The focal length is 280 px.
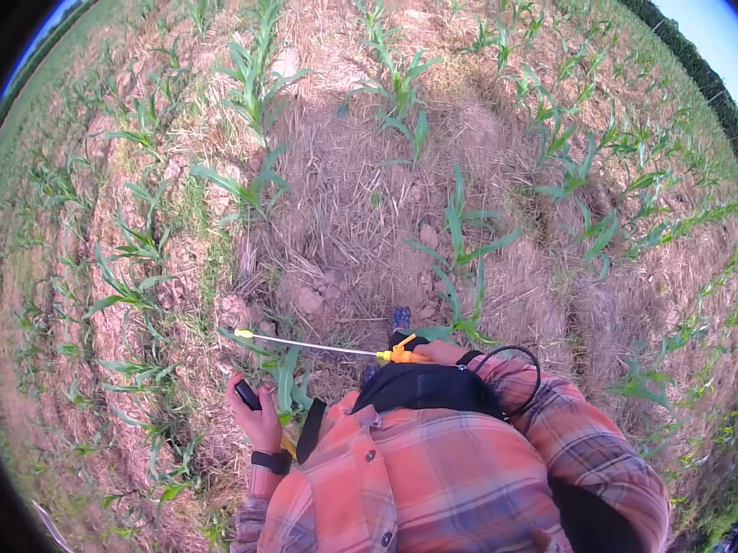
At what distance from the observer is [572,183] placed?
1.084 meters

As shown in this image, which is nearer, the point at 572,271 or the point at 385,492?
the point at 385,492

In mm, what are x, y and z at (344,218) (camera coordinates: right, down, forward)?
(-115, -264, 1274)

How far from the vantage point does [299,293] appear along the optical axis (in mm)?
1128

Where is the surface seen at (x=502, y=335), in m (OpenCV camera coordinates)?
(0.617, 0.273, 1.190)

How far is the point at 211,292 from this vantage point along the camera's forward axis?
45.95 inches

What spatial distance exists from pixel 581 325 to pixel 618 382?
509mm

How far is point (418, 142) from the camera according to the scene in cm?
119.0

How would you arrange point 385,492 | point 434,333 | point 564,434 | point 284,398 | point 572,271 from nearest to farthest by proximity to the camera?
point 385,492
point 564,434
point 284,398
point 434,333
point 572,271

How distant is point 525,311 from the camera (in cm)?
117.1

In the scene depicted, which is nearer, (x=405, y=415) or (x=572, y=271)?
(x=405, y=415)

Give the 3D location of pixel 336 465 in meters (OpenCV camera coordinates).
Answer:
(-0.034, 0.177, 0.222)

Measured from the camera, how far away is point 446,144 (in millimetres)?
1295

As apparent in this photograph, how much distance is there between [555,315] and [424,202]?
2.804 ft

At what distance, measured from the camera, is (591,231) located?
1047mm

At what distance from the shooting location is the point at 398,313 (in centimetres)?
118.5

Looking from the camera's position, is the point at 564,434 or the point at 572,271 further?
the point at 572,271

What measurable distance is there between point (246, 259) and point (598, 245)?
1.657m

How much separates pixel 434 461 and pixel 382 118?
147.8cm

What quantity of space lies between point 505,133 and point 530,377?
151.9 cm

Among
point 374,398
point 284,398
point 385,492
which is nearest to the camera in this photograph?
point 385,492

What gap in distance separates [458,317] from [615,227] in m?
0.983

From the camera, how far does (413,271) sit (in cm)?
126.1
